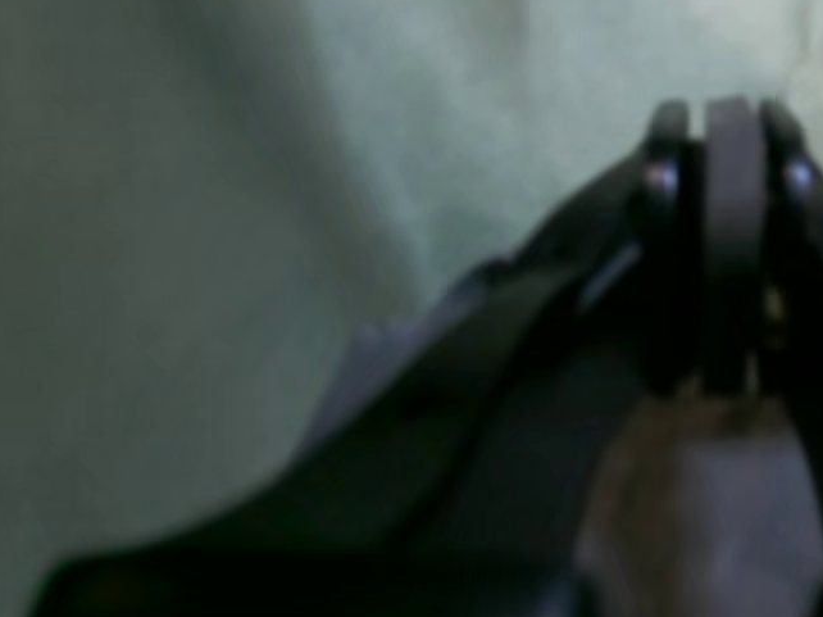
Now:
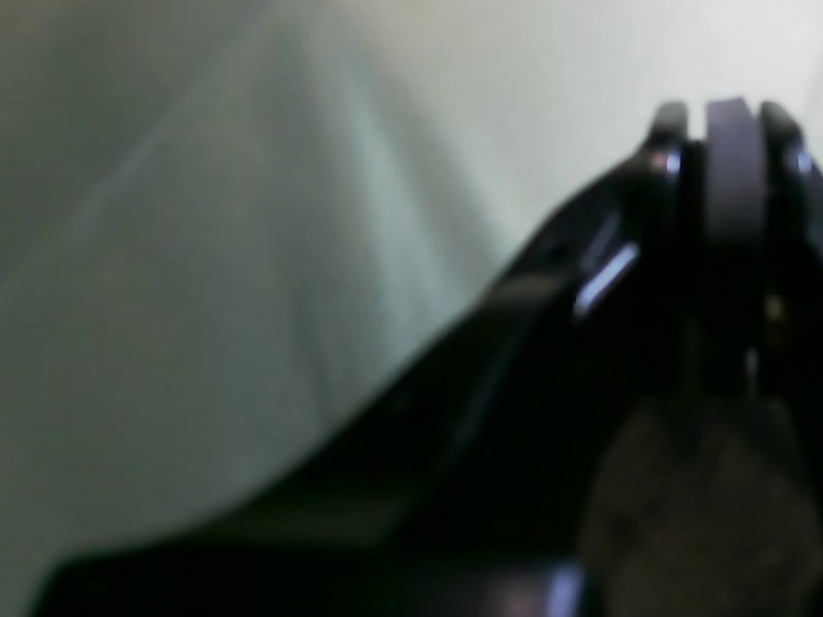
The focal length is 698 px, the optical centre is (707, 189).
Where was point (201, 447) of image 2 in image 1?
out of view
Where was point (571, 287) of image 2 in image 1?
on the gripper
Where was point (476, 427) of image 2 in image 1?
on the gripper
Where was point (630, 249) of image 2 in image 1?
on the gripper
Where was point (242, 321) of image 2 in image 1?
out of view
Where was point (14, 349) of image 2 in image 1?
out of view
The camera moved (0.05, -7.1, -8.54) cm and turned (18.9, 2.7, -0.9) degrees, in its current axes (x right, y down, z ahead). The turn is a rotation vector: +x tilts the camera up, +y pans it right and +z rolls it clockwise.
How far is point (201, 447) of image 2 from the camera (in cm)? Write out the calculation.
In image 1: out of view, so can't triangulate
Estimated depth ≈ 21.1 cm
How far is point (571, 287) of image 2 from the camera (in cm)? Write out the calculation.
In image 1: it moves with the camera, so can't triangulate
Estimated depth ≈ 8.1 cm
